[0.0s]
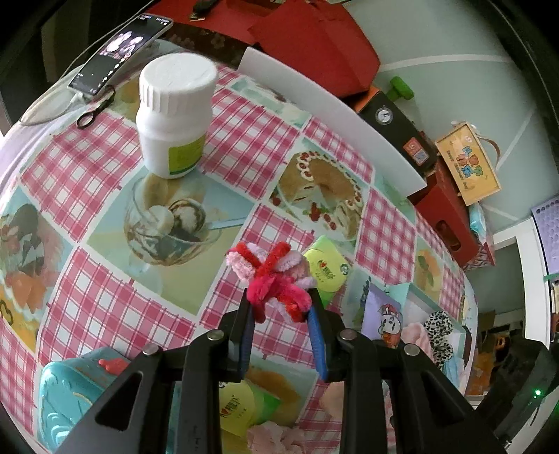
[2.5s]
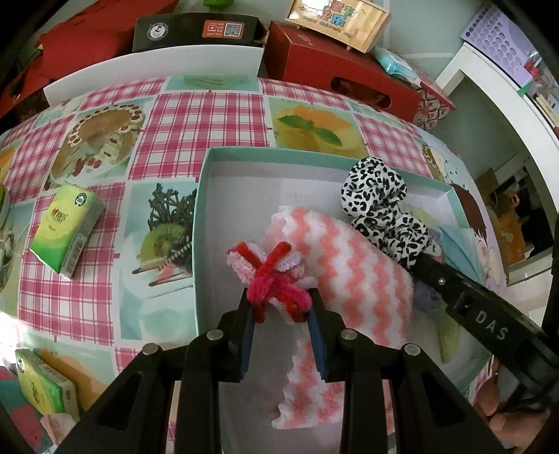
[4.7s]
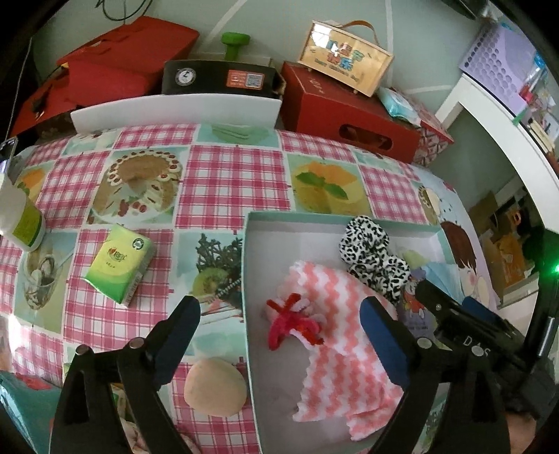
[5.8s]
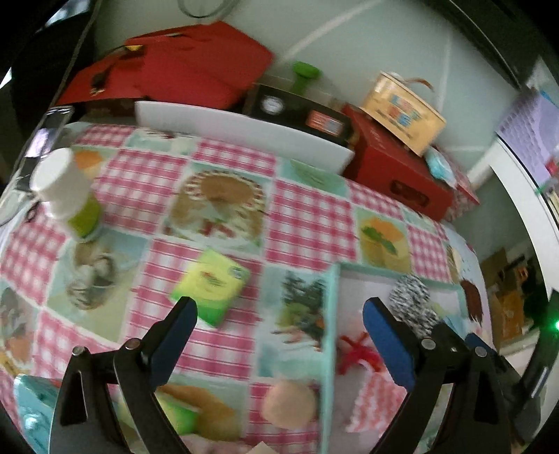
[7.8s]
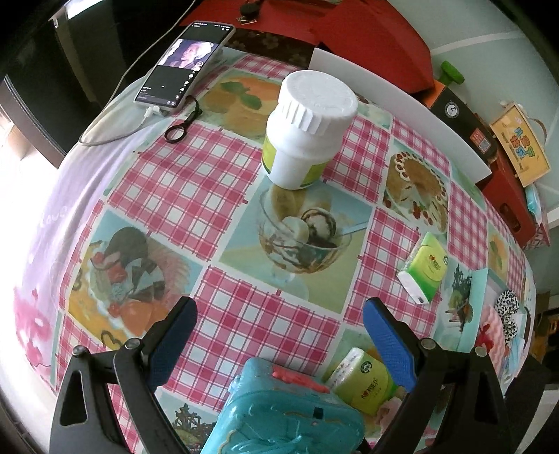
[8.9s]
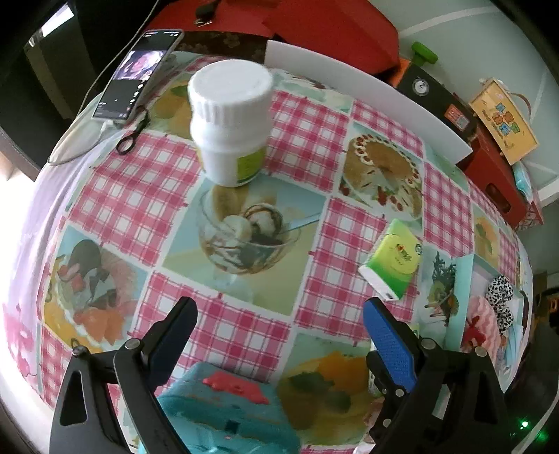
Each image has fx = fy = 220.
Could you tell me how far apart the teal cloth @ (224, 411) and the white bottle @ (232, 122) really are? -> 14.9 centimeters
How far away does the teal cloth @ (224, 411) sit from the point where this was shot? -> 7.4 centimeters
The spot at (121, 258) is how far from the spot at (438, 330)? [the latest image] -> 33.6 centimeters
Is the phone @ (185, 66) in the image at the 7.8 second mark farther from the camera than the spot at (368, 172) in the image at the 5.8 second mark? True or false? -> False
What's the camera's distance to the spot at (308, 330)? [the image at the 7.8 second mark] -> 16.7 centimeters
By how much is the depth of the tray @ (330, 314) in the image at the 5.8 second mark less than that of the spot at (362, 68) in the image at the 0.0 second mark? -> 6.8 centimeters
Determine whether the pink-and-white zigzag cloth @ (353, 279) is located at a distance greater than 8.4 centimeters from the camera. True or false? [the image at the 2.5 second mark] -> True
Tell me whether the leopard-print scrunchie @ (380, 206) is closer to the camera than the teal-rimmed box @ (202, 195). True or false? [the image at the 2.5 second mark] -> False
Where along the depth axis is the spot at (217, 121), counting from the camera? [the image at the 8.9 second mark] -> 10.3 centimeters
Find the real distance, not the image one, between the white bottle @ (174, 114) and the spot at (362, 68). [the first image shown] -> 34.5 centimeters
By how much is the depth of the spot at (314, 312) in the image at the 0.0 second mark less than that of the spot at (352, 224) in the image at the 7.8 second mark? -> 10.9 centimeters
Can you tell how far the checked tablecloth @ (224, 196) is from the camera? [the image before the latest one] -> 18.5 centimeters
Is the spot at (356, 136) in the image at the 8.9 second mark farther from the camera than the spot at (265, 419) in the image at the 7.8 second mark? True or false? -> True
